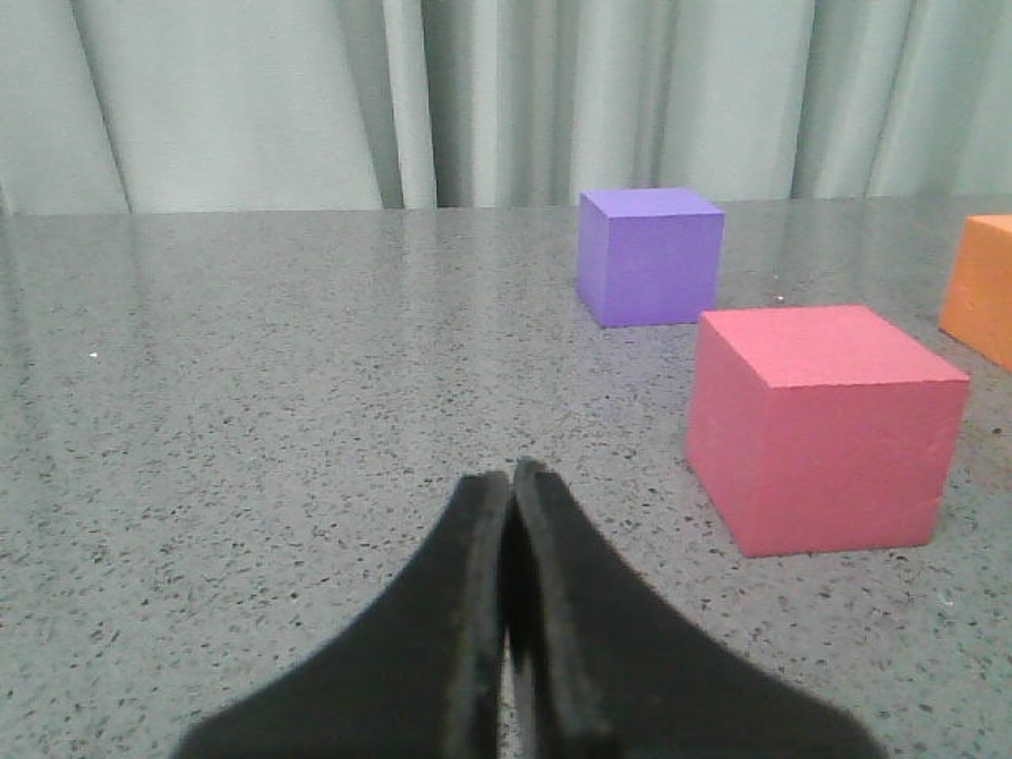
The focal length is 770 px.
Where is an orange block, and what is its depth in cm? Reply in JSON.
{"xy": [978, 301], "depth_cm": 37.7}
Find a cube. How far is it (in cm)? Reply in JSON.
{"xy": [824, 415], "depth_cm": 22.2}
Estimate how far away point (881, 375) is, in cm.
22.3
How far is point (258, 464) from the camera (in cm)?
28.7
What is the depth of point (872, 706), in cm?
19.0
